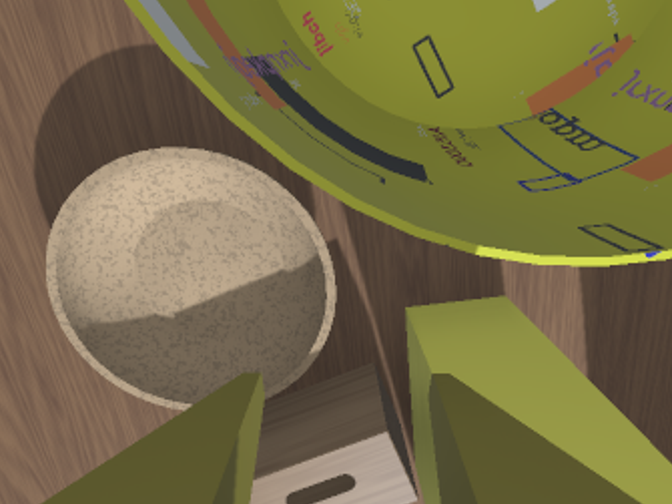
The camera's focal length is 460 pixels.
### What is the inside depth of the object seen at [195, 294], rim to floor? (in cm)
2.6 centimeters.

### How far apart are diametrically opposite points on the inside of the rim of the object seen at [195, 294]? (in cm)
10.7 centimeters.

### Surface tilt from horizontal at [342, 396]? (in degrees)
90°.

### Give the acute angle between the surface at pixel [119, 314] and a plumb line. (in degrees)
50°.

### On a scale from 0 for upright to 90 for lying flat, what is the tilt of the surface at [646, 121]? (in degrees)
17°.

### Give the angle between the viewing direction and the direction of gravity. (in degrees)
16°.

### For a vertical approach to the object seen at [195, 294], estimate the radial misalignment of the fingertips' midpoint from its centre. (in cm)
5.9 centimeters.

